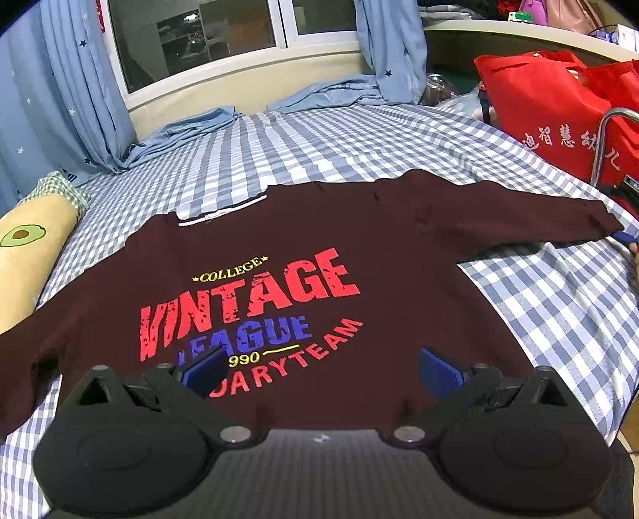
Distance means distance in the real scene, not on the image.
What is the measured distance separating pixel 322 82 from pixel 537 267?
1309mm

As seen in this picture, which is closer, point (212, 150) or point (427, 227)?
point (427, 227)

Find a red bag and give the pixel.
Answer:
(559, 107)

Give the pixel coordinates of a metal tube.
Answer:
(599, 139)

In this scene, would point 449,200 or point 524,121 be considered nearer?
point 449,200

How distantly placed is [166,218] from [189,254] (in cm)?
14.2

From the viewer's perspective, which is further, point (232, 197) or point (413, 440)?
point (232, 197)

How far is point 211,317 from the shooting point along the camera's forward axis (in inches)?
12.73

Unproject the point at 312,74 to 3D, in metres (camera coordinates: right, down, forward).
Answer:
(-0.049, -0.963, 1.167)

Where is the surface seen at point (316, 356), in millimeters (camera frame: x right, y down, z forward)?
(-5, 73, 260)

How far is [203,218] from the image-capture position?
497 mm

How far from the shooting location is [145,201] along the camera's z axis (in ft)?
2.078

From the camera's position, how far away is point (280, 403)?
224mm

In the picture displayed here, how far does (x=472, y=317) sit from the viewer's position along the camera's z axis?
263 mm

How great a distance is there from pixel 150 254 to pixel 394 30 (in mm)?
1239

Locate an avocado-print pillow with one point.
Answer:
(28,255)

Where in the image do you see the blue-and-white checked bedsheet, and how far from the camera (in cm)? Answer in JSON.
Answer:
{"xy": [538, 295], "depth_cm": 27.6}

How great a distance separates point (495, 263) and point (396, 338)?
173 mm

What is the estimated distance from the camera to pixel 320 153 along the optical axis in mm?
652

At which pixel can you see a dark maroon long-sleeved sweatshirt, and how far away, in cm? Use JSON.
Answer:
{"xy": [303, 248], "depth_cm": 39.3}

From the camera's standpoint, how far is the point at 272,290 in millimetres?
340

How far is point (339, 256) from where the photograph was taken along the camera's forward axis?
0.366m
